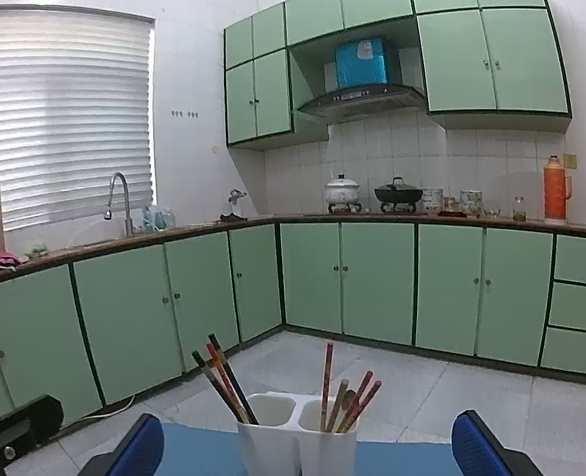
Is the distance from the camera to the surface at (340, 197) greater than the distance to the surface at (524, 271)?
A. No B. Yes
B. Yes
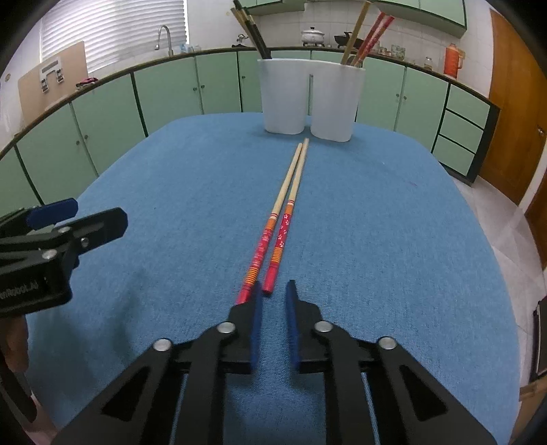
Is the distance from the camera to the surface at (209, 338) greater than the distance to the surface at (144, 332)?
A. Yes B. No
B. No
